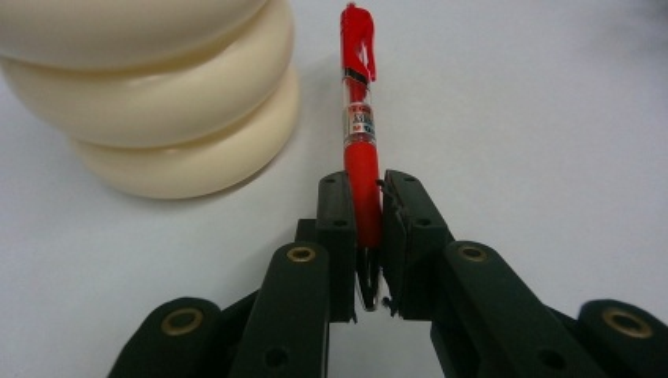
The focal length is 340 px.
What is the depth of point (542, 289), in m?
0.132
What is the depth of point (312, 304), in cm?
5.8
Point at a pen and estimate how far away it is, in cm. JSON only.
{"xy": [358, 62], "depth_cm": 12.7}
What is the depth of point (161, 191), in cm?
13.3
